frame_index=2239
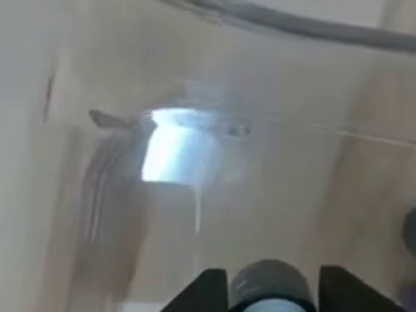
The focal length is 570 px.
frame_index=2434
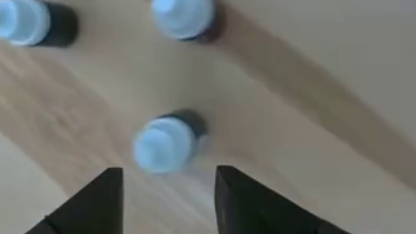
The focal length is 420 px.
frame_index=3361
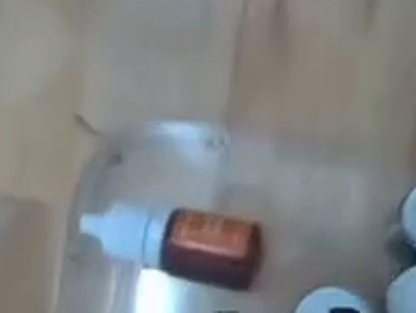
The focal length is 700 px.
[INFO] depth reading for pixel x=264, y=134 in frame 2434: 6.5 in
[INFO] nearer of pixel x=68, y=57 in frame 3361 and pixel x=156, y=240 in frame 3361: pixel x=156, y=240 in frame 3361
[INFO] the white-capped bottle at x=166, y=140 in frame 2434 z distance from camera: 5.2 in
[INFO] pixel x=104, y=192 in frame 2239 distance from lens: 6.4 in
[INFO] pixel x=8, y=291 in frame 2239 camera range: 6.6 in
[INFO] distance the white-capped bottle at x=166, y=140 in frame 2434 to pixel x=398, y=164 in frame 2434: 3.2 in
